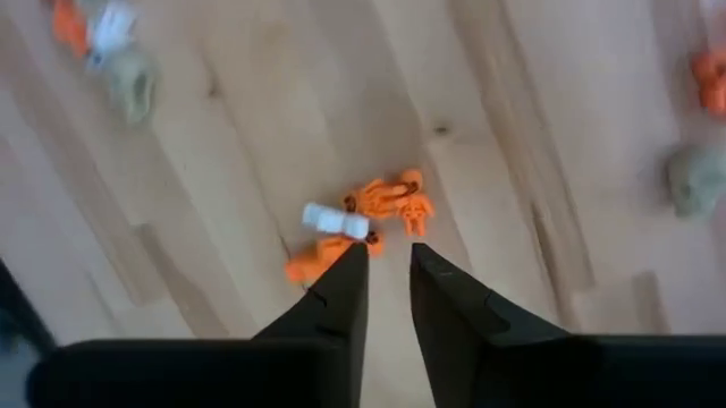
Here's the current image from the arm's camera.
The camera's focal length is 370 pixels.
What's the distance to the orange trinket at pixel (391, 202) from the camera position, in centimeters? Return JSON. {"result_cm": 18.2}
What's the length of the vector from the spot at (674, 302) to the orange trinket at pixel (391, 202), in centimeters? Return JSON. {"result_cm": 16.1}
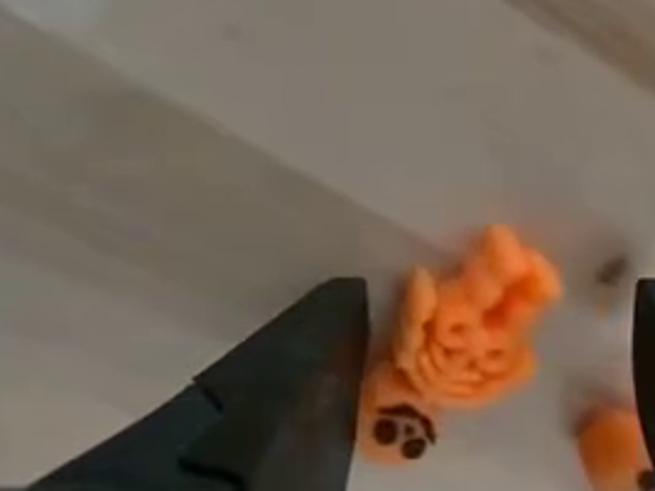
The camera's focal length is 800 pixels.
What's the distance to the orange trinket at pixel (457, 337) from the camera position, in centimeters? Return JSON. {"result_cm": 10.2}
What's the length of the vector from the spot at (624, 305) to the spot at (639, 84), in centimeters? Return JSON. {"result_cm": 3.2}
